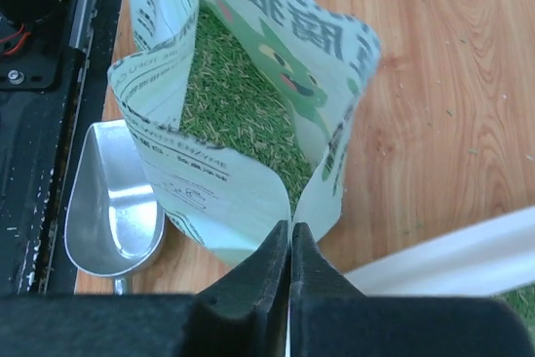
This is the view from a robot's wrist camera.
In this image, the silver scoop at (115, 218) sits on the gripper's left.
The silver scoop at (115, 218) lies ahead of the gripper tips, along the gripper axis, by 4 inches.
